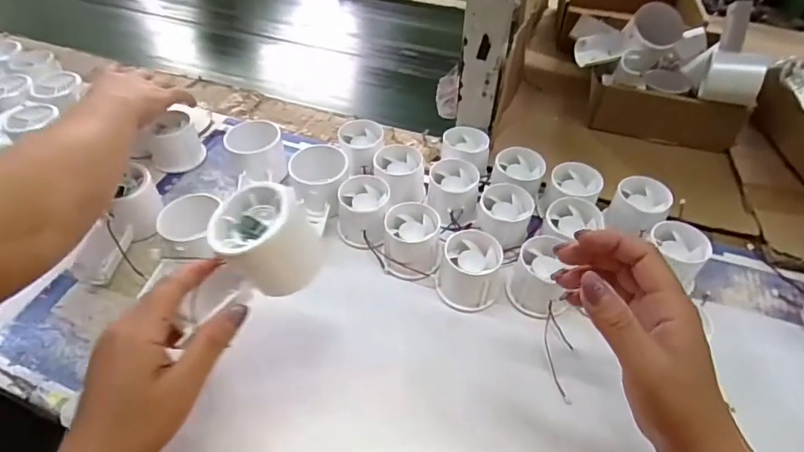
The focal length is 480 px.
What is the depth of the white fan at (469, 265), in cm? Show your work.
Edges: (468, 229), (468, 312)
Actual size ~ 7.5 cm
Size in pixels = 312 - 229 = 83 px
Depth = focal length * actual size / size in pixels = 480 * 7.5 / 83 = 43.4 cm
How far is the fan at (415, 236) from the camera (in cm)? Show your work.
Edges: (411, 201), (411, 279)
Actual size ~ 7.4 cm
Size in pixels = 279 - 201 = 78 px
Depth = focal length * actual size / size in pixels = 480 * 7.4 / 78 = 45.5 cm
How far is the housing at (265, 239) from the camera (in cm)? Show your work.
Edges: (229, 197), (312, 280)
Actual size ~ 7.9 cm
Size in pixels = sqrt((312 - 229)**2 + (280 - 197)**2) = 117 px
Depth = focal length * actual size / size in pixels = 480 * 7.9 / 117 = 32.4 cm
